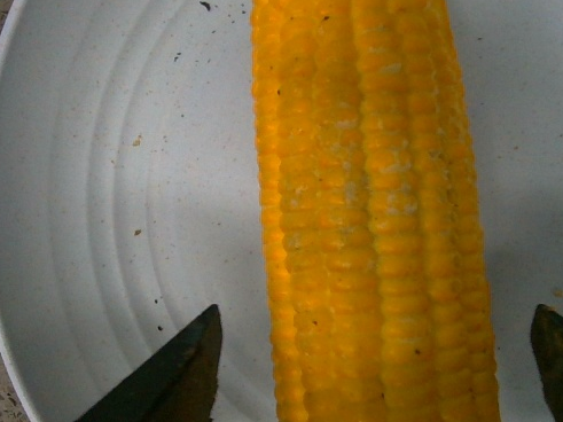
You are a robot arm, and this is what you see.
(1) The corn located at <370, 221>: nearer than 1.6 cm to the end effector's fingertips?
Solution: No.
